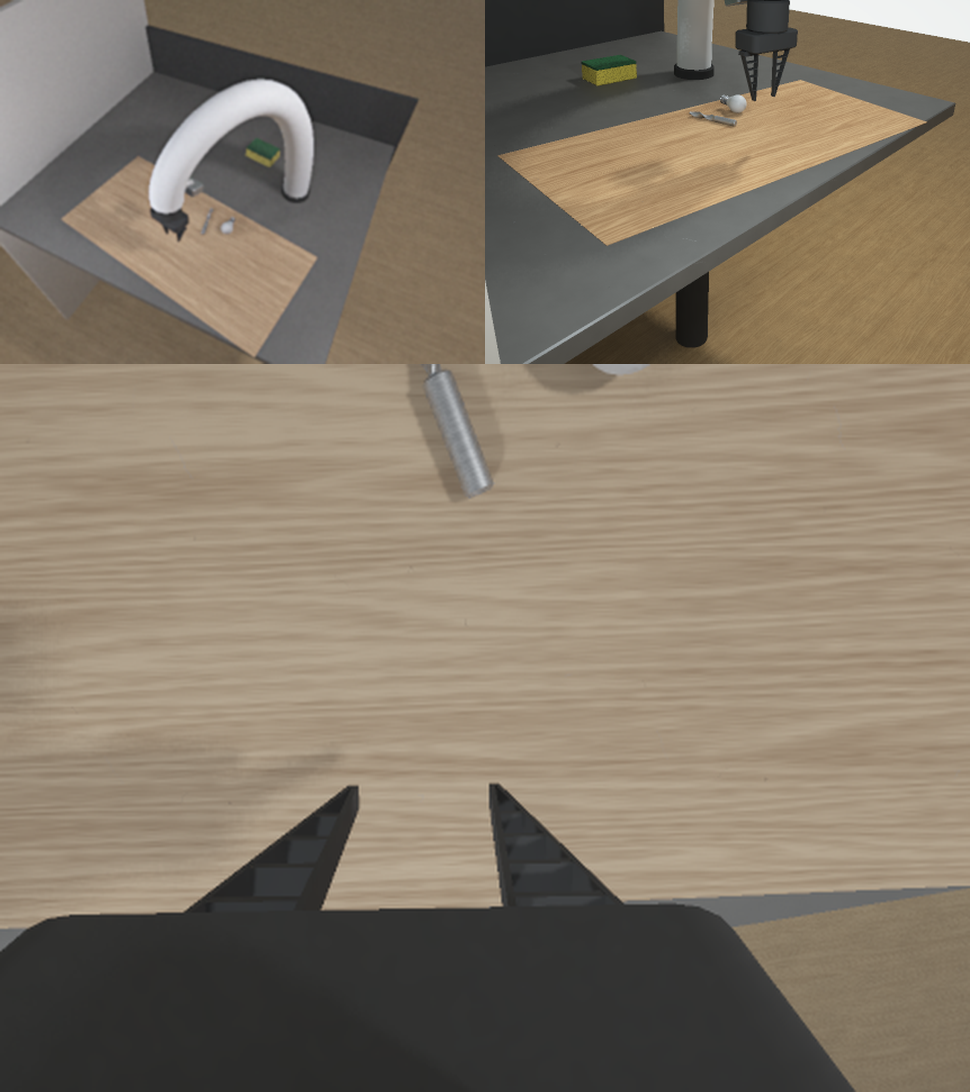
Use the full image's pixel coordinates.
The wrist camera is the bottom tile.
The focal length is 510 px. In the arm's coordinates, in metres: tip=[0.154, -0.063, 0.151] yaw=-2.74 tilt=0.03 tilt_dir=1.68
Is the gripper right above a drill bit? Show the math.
Drill bit: at (447, 404)
Where the gripper would land: (436, 708)
Offset right in the image ≈ 0.007 m
Offset up in the image ≈ 0.117 m
Image right, in the arm's axes = (cos(yaw), sin(yaw)) = (cos(-2.74), sin(-2.74)) = (-0.920, -0.391)
Image up, in the arm's axes = (-sin(yaw), cos(yaw)) = (0.391, -0.920)
Move = offset right · image right + offset up · image up = 0.007 · (-0.920, -0.391) + 0.117 · (0.391, -0.920) = (0.039, -0.110) m
Goal = tip + move = (0.154, -0.063) + (0.039, -0.110) = (0.193, -0.173) m
Length of the move = √(0.039² + (-0.110)²) = 0.117 m
Lined up (within 0.02 m)? 0.117 ≥ 0.02, so no
